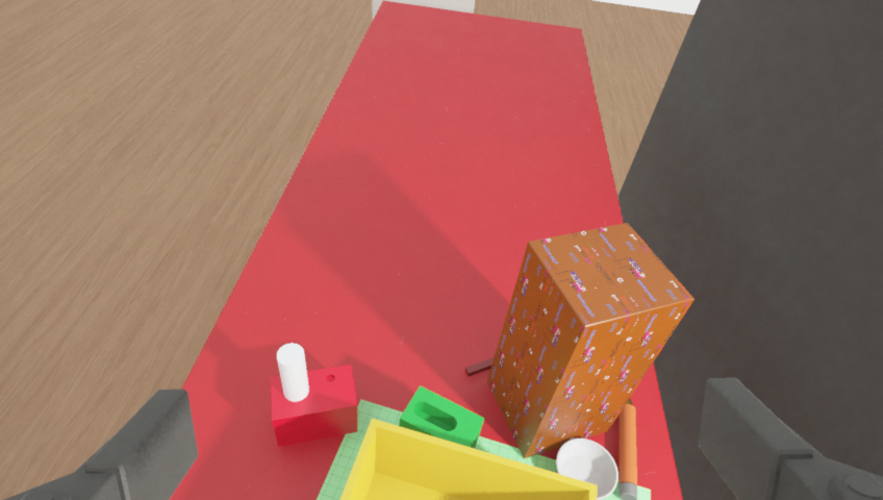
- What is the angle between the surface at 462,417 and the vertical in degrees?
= 89
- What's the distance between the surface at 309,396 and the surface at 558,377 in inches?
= 9
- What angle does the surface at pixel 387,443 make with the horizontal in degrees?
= 90
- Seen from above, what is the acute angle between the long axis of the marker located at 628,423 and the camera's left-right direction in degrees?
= 76
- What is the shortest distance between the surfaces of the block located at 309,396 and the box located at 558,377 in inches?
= 6
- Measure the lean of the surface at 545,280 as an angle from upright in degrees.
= 0
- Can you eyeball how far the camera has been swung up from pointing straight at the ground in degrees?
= 46
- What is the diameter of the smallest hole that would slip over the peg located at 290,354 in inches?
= 1
